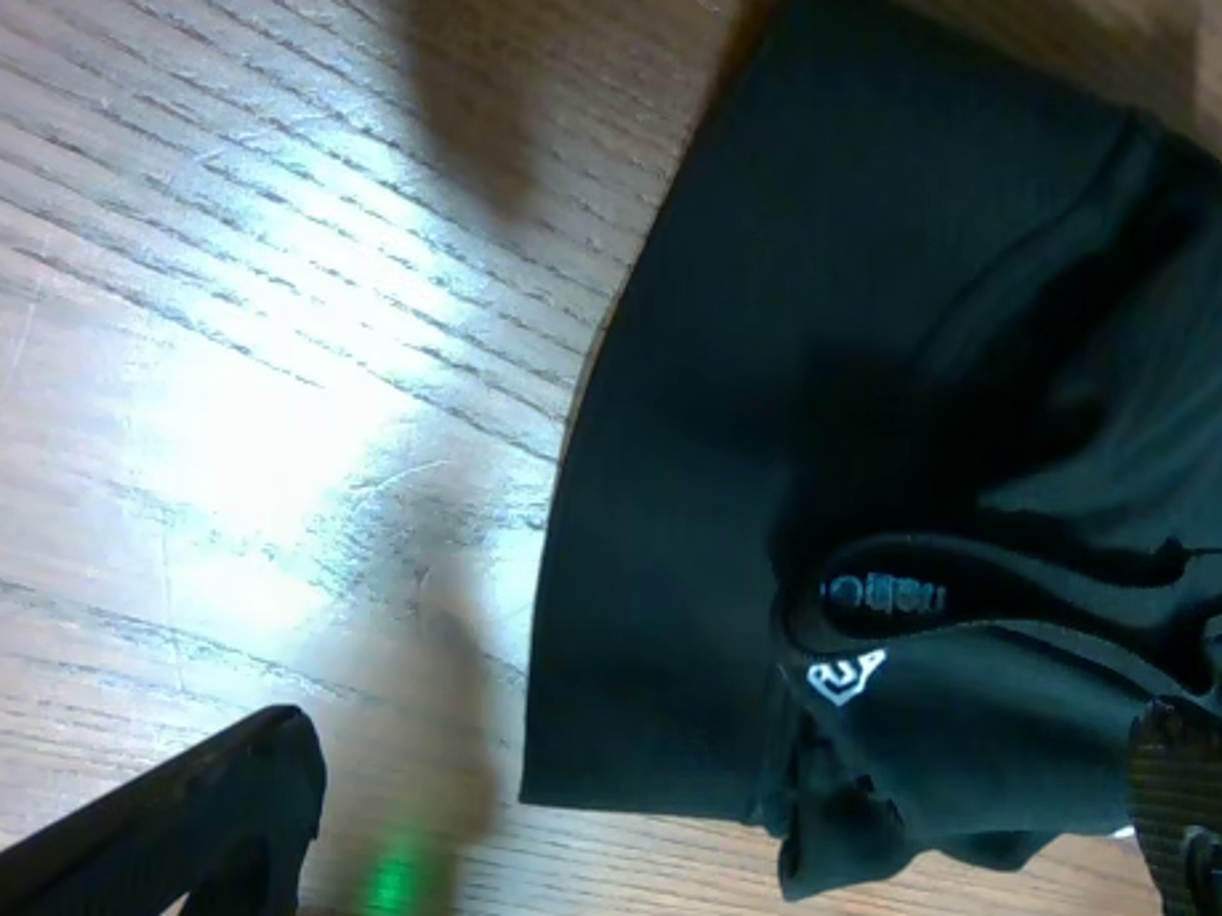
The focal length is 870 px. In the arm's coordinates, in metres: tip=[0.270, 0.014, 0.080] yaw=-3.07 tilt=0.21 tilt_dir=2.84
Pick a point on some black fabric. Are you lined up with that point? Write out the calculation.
Black fabric: pixel (970, 504)
Going straight down, the gripper lands at: (635, 383)
Error right in the picture ≈ 0.064 m
Error up in the picture ≈ -0.021 m
Picture right, in the arm's axes = (cos(yaw), sin(yaw)) = (cos(-3.07), sin(-3.07)) = (-0.997, -0.072)
Picture up, in the arm's axes = (-sin(yaw), cos(yaw)) = (0.072, -0.997)
Move = error right × picture right + error up × picture up = 0.064 × (-0.997, -0.072) + (-0.021) × (0.072, -0.997) = (-0.065, 0.016) m
New position = tip + move = (0.270, 0.014) + (-0.065, 0.016) = (0.205, 0.030) m
Length of the move = √((-0.065)² + 0.016²) = 0.067 m
Lined up (within 0.02 m)? 0.067 ≥ 0.02, so no
